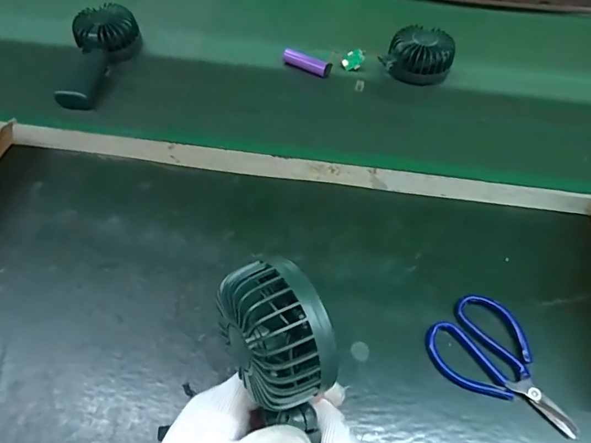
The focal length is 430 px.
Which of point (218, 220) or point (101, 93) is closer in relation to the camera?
point (218, 220)

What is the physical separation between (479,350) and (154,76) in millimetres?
509

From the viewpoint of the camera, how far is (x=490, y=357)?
0.373 meters

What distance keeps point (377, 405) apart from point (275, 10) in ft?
2.416

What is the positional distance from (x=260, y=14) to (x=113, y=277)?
0.610m

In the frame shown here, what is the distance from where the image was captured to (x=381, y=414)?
0.353 meters

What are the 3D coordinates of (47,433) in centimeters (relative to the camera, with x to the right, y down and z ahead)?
(-19.8, 16.9, 34.4)

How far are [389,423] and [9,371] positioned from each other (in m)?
0.324

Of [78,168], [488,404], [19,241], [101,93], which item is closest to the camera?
[488,404]

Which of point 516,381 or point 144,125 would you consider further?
point 144,125

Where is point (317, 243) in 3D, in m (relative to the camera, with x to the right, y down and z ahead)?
(0.022, 0.022, 0.431)

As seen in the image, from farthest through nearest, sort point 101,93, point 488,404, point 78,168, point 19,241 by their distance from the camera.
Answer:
point 101,93, point 78,168, point 19,241, point 488,404

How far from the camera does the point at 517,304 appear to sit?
40.4cm

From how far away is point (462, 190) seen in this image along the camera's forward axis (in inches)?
18.97

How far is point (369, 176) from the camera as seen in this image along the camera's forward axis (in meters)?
0.490

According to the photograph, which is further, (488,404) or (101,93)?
(101,93)

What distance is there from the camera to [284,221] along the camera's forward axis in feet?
1.456

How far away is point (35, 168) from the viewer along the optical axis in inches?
19.41

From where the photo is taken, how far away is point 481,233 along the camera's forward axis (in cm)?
44.7

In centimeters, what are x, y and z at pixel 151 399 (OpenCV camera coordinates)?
(-12.0, 14.9, 36.1)

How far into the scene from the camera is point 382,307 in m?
0.401

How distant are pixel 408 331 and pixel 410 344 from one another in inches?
0.43

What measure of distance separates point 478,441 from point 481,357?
0.215 ft
